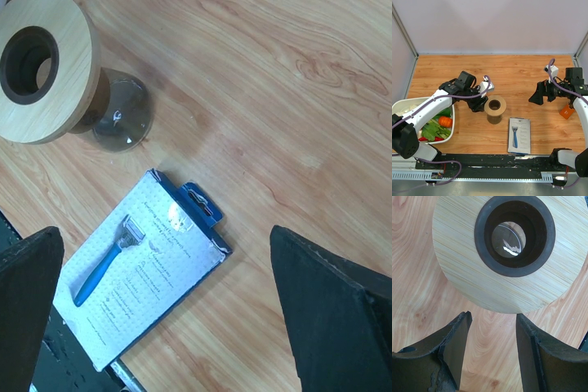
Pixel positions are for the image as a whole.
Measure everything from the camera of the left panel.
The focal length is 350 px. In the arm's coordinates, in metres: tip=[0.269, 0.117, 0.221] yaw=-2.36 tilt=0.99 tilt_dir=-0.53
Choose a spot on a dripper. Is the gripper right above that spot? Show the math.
Dripper: pixel (79, 90)
Spot straight below the gripper: (242, 224)
Offset right in the image: about -0.088 m
Offset up in the image: about 0.099 m
Image right, in the arm's axes = (cos(yaw), sin(yaw)) = (cos(-2.36), sin(-2.36)) = (-0.710, -0.704)
Image up, in the arm's axes = (-sin(yaw), cos(yaw)) = (0.704, -0.710)
Move = offset right * image right + offset up * image up = -0.088 * (-0.710, -0.704) + 0.099 * (0.704, -0.710) = (0.132, -0.008) m
Target = tip + move = (0.269, 0.117) + (0.132, -0.008) = (0.401, 0.109) m
Length of the move = sqrt(0.132^2 + (-0.008)^2) = 0.132 m
Lined up (within 0.02 m)? 0.132 >= 0.02, so no
